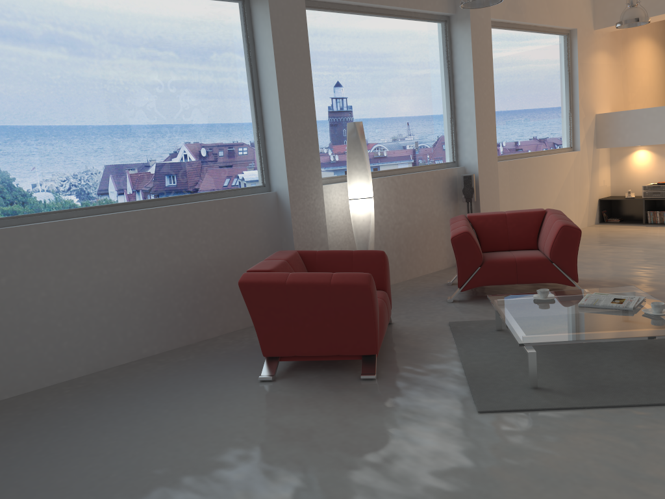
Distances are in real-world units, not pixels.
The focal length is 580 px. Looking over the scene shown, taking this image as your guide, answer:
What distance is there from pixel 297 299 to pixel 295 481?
1406 millimetres

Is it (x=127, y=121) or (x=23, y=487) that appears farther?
(x=127, y=121)

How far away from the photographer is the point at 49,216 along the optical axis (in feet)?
14.1

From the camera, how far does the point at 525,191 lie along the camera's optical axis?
314 inches

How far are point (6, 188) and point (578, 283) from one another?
512 centimetres

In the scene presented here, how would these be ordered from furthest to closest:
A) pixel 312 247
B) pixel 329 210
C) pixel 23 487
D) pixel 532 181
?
pixel 532 181 > pixel 329 210 > pixel 312 247 > pixel 23 487

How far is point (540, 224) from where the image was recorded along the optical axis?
19.2 feet

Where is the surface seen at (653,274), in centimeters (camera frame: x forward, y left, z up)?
(582, -325, -25)

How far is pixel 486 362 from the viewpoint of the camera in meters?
3.90

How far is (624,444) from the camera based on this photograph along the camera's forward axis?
108 inches

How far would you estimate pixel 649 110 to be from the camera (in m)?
8.44

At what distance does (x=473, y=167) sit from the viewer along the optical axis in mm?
7036

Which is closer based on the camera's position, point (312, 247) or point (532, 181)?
point (312, 247)

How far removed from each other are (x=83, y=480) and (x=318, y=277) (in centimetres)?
181

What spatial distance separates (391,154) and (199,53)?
246 centimetres

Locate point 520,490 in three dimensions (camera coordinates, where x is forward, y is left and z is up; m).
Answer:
(2.46, -0.80, -1.03)

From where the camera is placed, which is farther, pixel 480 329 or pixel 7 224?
pixel 480 329

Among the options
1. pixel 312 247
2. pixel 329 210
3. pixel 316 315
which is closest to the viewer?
pixel 316 315

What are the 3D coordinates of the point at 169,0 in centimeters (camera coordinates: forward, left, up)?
(479, 136, 207)

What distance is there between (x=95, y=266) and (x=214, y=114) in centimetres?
168

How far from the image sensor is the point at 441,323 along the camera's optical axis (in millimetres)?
4890

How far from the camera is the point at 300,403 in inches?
140

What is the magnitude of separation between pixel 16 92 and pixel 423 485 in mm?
3785
